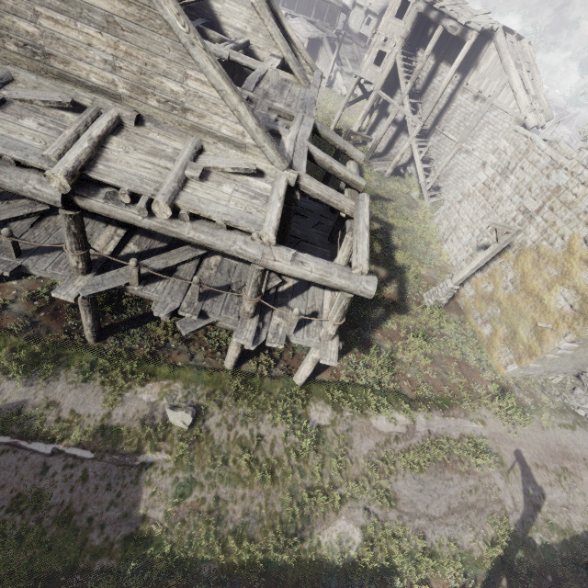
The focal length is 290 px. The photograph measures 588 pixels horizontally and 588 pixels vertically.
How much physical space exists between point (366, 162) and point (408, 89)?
5592 millimetres

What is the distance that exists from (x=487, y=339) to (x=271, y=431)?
11279mm

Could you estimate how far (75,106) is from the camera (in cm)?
661

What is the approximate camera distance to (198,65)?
618cm

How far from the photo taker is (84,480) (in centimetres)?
703

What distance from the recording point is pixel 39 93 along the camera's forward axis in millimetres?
6348

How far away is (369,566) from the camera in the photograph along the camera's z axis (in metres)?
7.64

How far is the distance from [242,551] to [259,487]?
53.5 inches

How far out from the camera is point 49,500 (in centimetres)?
661

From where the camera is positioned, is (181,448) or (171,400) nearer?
(181,448)

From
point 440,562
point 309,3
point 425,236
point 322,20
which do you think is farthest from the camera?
point 322,20

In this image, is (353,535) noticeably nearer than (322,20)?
Yes

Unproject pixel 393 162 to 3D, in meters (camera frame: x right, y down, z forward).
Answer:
(8.01, -10.59, 23.62)

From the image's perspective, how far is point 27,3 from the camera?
19.0ft

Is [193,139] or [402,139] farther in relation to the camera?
[402,139]

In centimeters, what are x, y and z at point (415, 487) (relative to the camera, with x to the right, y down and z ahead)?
(381, 606, 921)

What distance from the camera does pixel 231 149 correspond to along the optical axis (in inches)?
291

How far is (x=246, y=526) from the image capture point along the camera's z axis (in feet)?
24.3

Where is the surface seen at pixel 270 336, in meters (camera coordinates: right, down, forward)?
(-0.65, 1.19, 8.21)

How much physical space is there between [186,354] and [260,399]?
2.91 m

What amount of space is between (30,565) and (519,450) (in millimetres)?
14738

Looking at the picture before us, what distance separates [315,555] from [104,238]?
10057 mm

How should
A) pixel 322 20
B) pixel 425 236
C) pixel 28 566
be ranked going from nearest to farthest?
pixel 28 566, pixel 425 236, pixel 322 20
